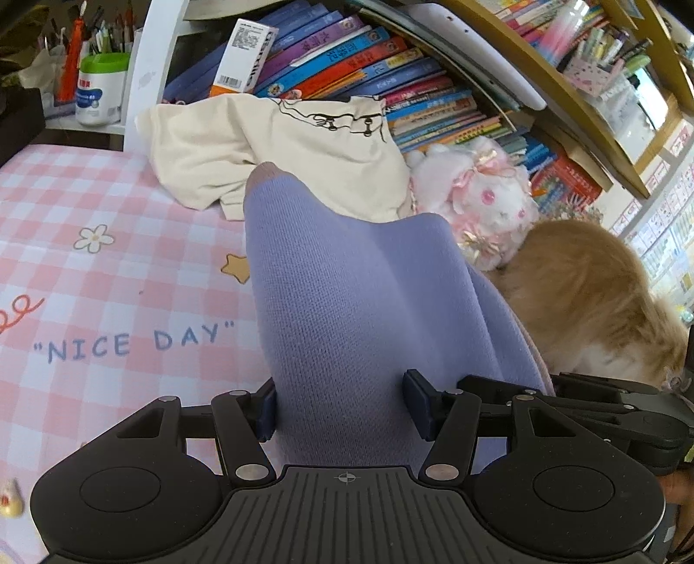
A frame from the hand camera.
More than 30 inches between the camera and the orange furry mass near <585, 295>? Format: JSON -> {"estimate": false}
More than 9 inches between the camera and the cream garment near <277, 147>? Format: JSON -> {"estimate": true}
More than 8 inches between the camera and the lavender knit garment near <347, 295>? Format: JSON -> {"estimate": false}
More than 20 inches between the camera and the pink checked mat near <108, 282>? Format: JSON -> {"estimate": false}
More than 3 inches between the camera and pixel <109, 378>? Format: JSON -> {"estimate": true}
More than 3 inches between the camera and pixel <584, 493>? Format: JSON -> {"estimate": false}
